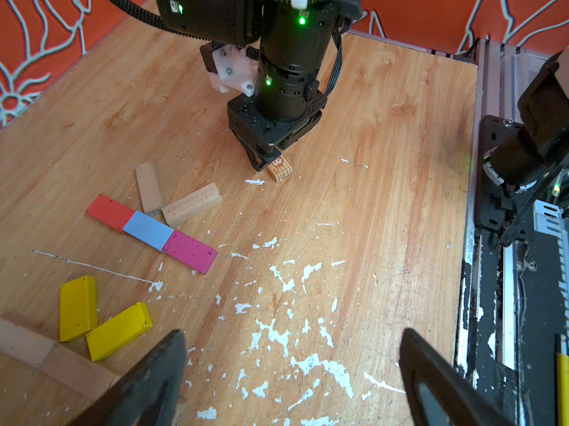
Operator: Is the letter seen at (152, 233) rightward of where the gripper currently is?
(A) Yes (B) No
Robot: B
Operator: How far must the jaws travel forward to reach the level of the letter seen at (152, 233)?
(A) 12.3 cm (B) 19.1 cm (C) 29.9 cm
Robot: B
